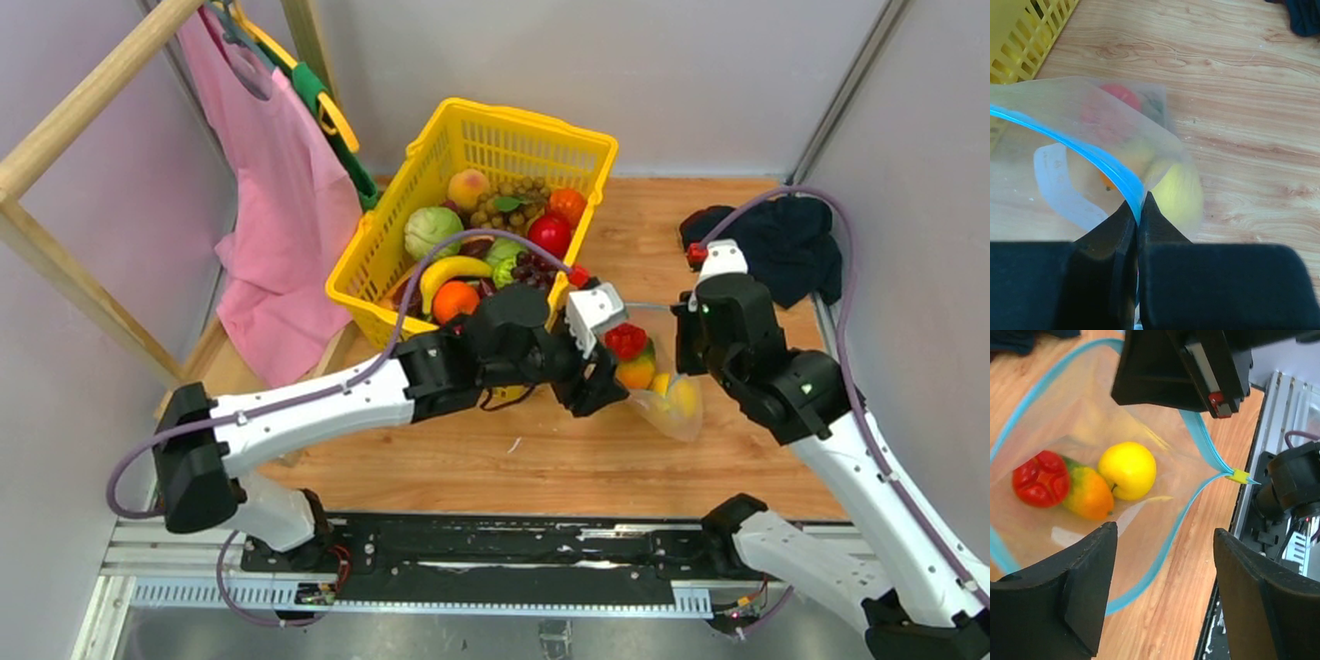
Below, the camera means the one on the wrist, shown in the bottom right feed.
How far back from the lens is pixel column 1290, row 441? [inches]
Around 19.0 inches.
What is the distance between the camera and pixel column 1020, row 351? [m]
Around 0.473 metres.
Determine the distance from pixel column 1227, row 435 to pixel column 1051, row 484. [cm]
Around 32.2 centimetres.
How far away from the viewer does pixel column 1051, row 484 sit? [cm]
Around 31.7 centimetres.
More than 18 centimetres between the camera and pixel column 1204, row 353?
No.
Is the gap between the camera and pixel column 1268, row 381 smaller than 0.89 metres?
Yes.
